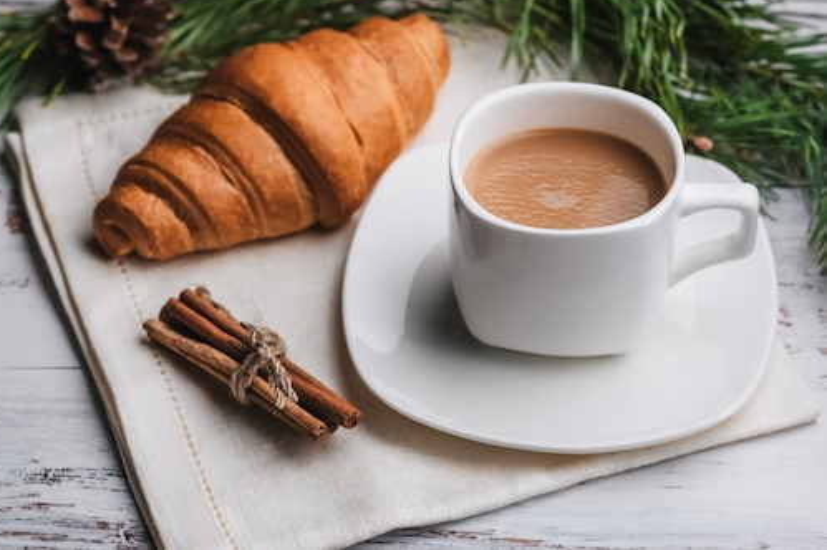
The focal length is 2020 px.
> Estimate depth: the baked croissant crust.
a: 474.5 cm
b: 74.8 cm
c: 256.3 cm
d: 138.4 cm
b
> I'd like the distance from the camera to the white saucer.
a: 68.3 cm
b: 115.7 cm
a
> Please tell me the depth of the pine cone as seen from the camera.
a: 51.2 cm
b: 80.4 cm
c: 126.1 cm
b
> Guess how far the cinnamon stick at (226, 370) is from the lens.
a: 69.9 cm
b: 39.5 cm
c: 22.3 cm
a
